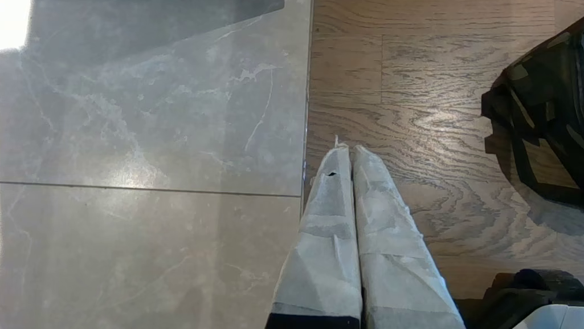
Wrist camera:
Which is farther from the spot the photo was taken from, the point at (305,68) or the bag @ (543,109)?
point at (305,68)
